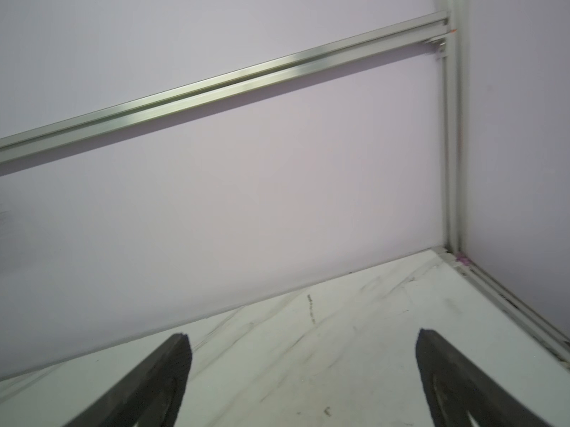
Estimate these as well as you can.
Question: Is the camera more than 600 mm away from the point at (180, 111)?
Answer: Nope

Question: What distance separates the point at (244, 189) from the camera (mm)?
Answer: I'd say 457 mm.

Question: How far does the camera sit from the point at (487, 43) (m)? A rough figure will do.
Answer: The depth is 0.32 m.

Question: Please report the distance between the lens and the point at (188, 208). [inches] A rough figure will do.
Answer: About 18 in from the camera.

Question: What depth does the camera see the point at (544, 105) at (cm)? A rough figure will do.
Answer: Roughly 27 cm.

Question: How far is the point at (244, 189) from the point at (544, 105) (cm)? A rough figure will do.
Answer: About 44 cm, straight-line.

